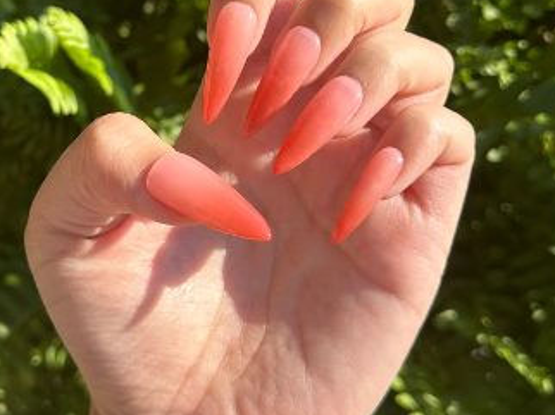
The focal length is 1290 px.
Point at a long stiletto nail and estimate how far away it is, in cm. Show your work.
Position in the image: (204, 197)
Opposite edges: (150, 166), (271, 236)
Size in the image = √((271 − 150)² + (236 − 166)²) = 140 px
True size ≈ 3.0 cm
Depth = focal length × true size / size in the image = 1290 × 3.0 / 140 = 27.6 cm
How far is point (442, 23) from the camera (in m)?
0.380
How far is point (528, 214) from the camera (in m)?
0.370
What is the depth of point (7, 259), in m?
0.392
